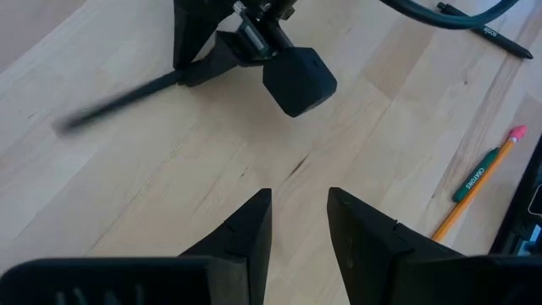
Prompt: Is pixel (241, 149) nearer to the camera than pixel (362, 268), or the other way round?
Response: pixel (362, 268)

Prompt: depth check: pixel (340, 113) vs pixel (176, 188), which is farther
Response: pixel (340, 113)

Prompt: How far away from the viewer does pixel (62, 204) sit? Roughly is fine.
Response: roughly 21cm

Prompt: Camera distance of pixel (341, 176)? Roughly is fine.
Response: roughly 27cm

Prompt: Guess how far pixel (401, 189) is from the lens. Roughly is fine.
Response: roughly 29cm

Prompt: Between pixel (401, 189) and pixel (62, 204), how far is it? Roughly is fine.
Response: roughly 31cm

